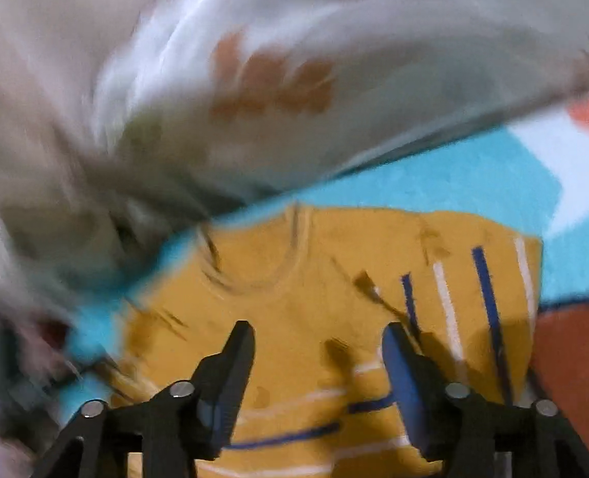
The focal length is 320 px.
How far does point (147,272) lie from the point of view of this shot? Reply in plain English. The depth is 41.1cm.
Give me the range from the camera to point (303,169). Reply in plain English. Its depth is about 24.5cm.
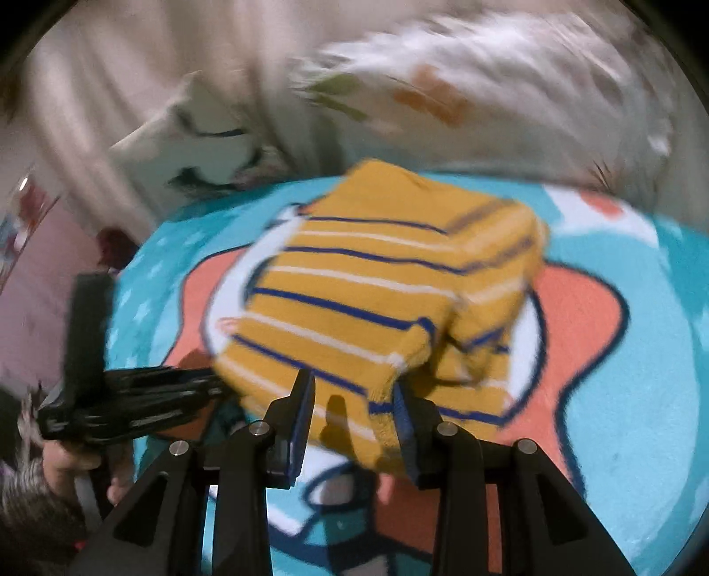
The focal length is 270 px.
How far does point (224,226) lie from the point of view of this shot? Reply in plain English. The depth is 40.9cm.
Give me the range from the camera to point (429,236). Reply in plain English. Its depth is about 17.2cm.
